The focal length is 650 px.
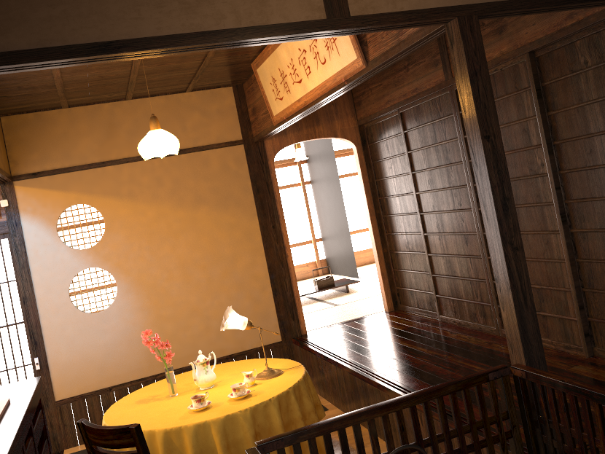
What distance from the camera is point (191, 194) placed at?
6275 millimetres

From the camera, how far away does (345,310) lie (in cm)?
749

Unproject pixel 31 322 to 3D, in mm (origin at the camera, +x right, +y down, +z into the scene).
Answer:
(-2410, 847, 5832)

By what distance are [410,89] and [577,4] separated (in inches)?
106

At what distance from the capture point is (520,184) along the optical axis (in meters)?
4.49

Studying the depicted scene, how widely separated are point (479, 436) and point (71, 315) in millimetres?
3981

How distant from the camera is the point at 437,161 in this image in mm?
5469

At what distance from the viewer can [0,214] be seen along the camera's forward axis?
577cm

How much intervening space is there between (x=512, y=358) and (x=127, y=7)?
218 cm

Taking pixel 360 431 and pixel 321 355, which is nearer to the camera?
pixel 360 431

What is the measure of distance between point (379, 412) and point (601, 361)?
2.18 m

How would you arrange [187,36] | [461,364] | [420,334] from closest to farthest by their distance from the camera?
[187,36], [461,364], [420,334]

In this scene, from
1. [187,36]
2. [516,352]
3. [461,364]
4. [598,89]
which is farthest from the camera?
[461,364]

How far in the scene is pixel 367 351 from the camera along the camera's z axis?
5435 mm

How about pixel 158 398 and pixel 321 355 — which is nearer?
pixel 158 398

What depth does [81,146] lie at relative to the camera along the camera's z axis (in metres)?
5.98

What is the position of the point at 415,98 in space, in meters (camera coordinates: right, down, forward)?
(0.98, -1.12, 5.54)

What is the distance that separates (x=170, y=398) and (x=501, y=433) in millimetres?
2250

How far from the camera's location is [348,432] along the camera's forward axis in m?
4.94

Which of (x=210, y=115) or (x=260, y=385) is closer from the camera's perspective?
(x=260, y=385)

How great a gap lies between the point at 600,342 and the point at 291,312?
3.15 meters

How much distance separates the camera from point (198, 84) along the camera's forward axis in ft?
19.9

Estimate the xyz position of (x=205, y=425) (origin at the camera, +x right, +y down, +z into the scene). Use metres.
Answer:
(-0.53, 1.09, 3.63)
